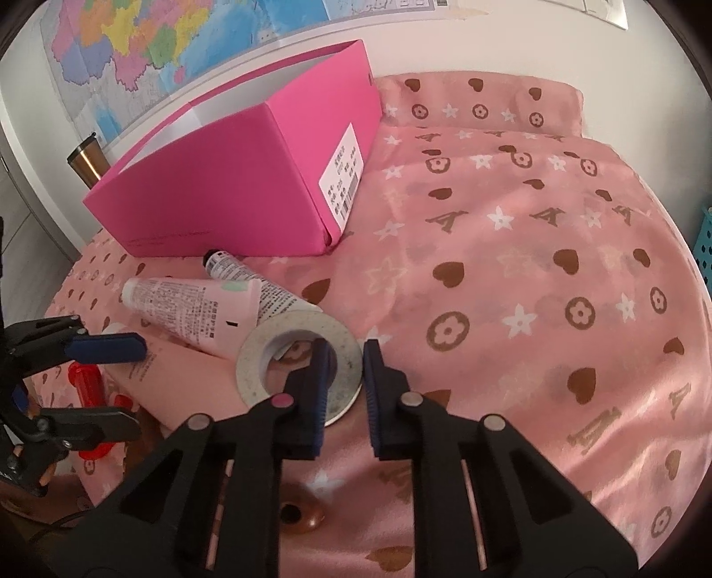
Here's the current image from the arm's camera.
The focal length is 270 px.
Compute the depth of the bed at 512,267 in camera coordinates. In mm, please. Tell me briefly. Roughly 134 mm.
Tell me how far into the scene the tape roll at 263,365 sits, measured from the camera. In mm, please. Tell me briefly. It's roughly 123 mm from the lens.
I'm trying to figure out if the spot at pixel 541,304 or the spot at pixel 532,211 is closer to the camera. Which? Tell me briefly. Closer: the spot at pixel 541,304
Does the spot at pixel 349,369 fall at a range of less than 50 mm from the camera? No
